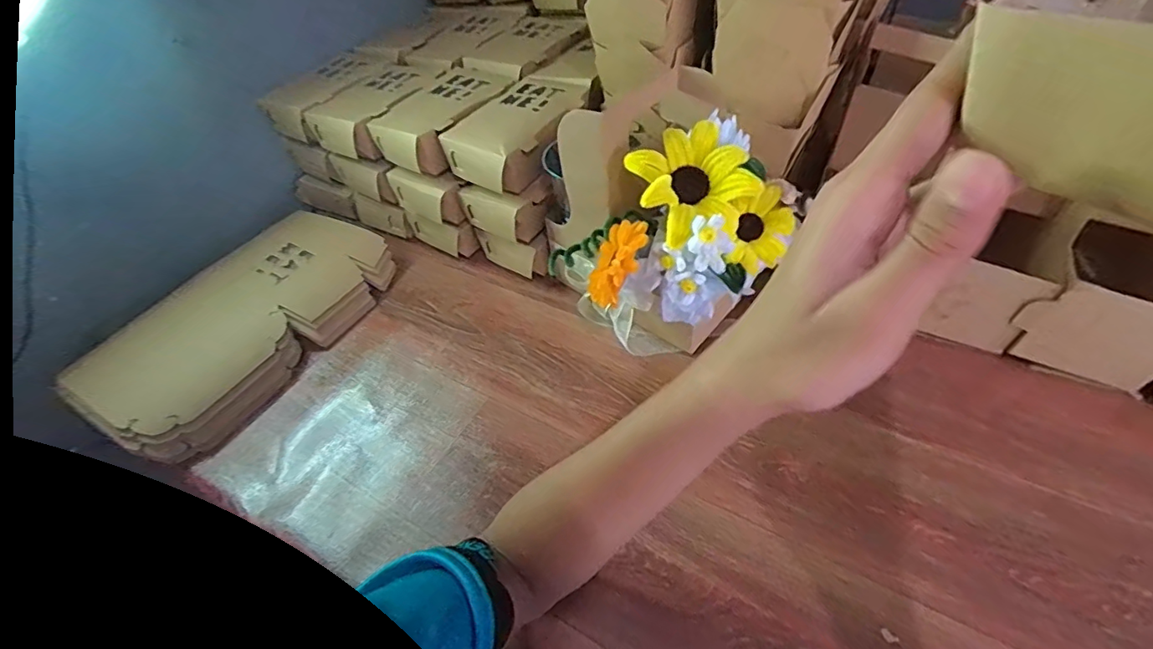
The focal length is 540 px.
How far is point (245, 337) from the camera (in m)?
0.537
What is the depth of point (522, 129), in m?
0.540
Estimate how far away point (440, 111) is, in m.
0.579
